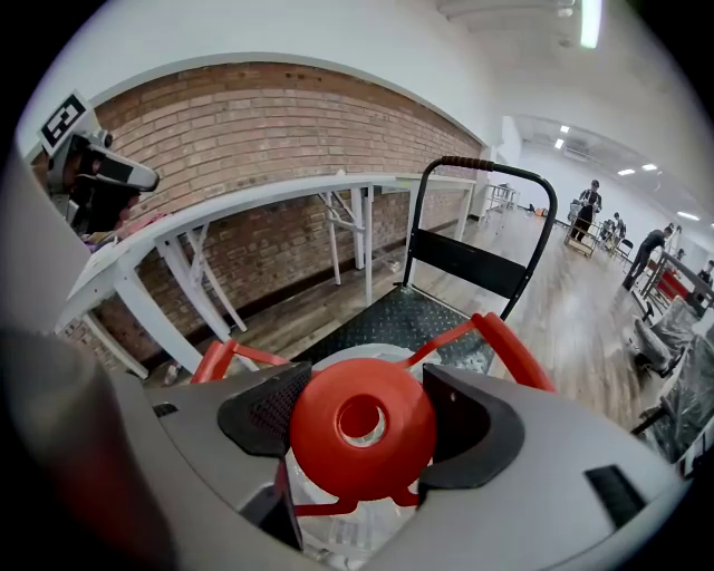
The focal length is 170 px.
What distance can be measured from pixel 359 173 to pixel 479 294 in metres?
1.250

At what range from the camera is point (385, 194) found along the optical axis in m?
1.319

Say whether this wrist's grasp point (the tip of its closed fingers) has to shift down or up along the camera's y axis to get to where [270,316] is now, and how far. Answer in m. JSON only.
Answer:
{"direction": "down", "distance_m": 0.154}

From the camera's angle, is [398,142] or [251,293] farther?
[398,142]

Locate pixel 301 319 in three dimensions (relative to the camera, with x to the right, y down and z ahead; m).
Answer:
(-0.381, 0.215, 1.003)

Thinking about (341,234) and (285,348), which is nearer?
(285,348)

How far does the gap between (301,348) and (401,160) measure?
1.611m

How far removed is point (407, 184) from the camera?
739 millimetres

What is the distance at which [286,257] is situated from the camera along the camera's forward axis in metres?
1.029

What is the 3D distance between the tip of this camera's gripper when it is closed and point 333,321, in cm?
91.1

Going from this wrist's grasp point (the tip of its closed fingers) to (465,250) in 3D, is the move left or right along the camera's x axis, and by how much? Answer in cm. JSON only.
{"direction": "right", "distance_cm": 39.7}

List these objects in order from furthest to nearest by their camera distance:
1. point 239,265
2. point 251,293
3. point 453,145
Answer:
point 453,145 > point 251,293 > point 239,265

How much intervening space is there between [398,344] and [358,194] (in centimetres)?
96.5

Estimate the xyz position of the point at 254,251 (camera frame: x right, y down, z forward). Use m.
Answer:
(-0.633, -0.197, 0.880)

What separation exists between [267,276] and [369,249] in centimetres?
68.4

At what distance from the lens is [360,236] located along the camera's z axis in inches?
49.62

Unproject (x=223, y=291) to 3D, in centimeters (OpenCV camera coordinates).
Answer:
(-83.8, 3.9, 84.6)

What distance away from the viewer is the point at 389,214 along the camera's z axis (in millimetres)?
1466

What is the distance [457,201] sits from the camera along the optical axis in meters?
2.295

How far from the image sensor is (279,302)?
44.57 inches

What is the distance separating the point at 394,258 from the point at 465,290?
70.1 cm

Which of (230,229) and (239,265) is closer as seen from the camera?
(230,229)

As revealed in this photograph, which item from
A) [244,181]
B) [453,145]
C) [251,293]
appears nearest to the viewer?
[244,181]

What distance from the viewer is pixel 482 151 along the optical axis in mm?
2108

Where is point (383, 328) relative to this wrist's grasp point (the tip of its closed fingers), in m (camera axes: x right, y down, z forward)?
(0.095, 0.137, 0.614)

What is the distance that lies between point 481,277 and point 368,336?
0.507m

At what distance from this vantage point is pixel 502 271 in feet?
1.640
